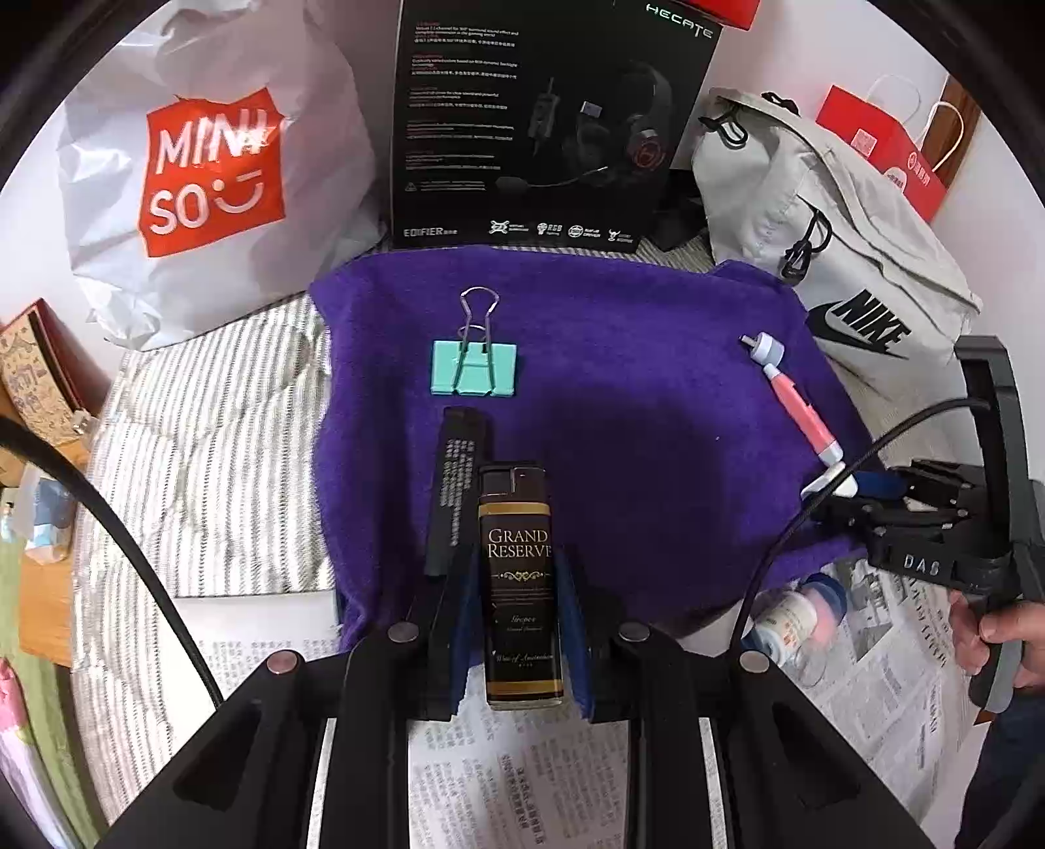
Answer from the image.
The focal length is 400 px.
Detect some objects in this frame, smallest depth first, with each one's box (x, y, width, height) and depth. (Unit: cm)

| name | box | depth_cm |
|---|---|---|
| newspaper | [157, 590, 183, 161] | 12.9 |
| small plastic bottle | [745, 573, 102, 93] | 14.6 |
| teal binder clip | [430, 286, 87, 110] | 19.7 |
| purple towel | [311, 248, 559, 397] | 20.5 |

